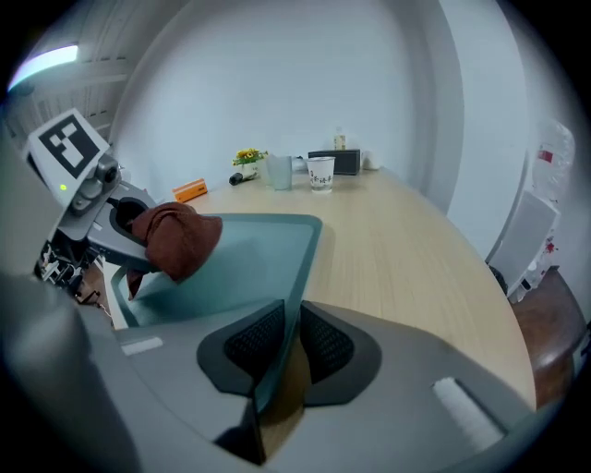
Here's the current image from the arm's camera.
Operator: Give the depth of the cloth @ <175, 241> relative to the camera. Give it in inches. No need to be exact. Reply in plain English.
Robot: The cloth @ <175, 241> has a depth from the camera of 4 inches.
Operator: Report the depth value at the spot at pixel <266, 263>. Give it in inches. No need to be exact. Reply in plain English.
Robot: In camera coordinates, the spot at pixel <266, 263> has a depth of 6 inches.
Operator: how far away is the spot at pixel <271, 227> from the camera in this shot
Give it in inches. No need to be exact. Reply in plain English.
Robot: The spot at pixel <271, 227> has a depth from the camera of 9 inches.
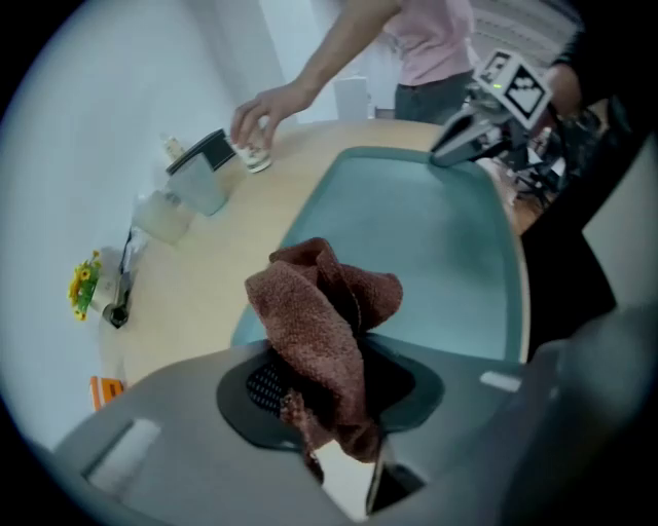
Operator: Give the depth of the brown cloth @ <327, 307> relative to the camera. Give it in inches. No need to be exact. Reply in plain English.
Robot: The brown cloth @ <327, 307> has a depth from the camera of 3 inches.
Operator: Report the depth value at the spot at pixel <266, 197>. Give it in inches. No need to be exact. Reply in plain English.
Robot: In camera coordinates, the spot at pixel <266, 197> has a depth of 9 inches.
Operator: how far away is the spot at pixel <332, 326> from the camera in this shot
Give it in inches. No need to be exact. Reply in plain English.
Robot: The spot at pixel <332, 326> has a depth from the camera of 3 inches.
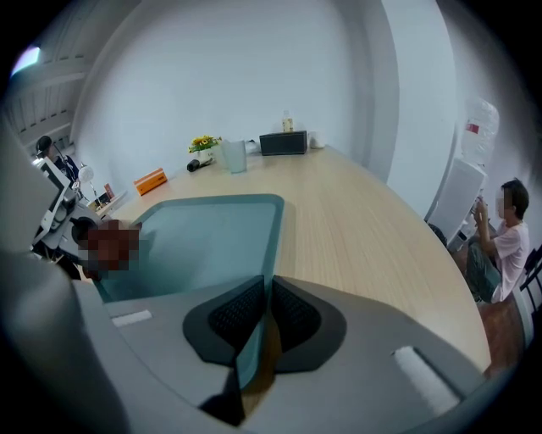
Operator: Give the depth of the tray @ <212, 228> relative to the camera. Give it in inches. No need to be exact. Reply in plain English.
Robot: The tray @ <212, 228> has a depth from the camera of 7 inches.
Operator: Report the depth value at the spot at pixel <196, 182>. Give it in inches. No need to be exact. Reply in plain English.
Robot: In camera coordinates, the spot at pixel <196, 182> has a depth of 16 inches.
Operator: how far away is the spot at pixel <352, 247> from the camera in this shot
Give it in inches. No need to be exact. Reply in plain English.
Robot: The spot at pixel <352, 247> has a depth from the camera of 5 inches.
